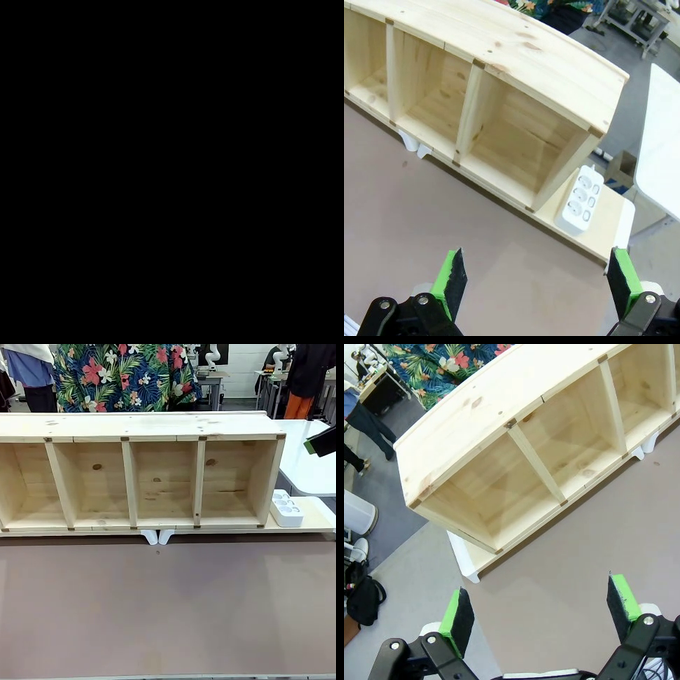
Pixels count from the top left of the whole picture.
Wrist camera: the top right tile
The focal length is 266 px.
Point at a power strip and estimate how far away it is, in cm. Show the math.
Pixel: (581, 198)
Opposite edges: (568, 195), (594, 207)
Apparent span = √((594 − 568)² + (207 − 195)²) = 29 px
Real span ≈ 6.9 cm
Depth = focal length × real span ÷ apparent span = 266 × 6.9 ÷ 29 = 63.3 cm
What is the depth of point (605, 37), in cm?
370.8
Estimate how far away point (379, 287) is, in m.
0.44
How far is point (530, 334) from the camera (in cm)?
50.1
